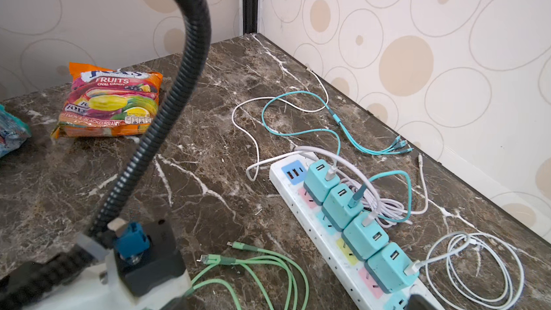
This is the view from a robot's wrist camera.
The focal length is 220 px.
Where would you grab the long power strip, its left or right side, to pull it out toward the nearest side edge of the image?
Answer:
right
Which way should the plug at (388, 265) slide to reach the nearer side edge of the photo, left or right?
Answer:
right
Which way should the camera pan to bring the long power strip to the centre of the view, left or right?
Answer:
right
